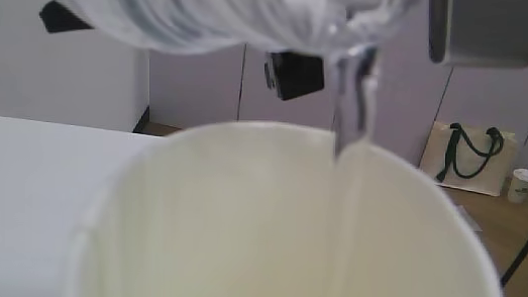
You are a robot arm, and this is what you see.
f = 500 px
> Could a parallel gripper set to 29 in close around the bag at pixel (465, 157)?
yep
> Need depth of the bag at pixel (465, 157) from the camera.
That's 215.2 cm.
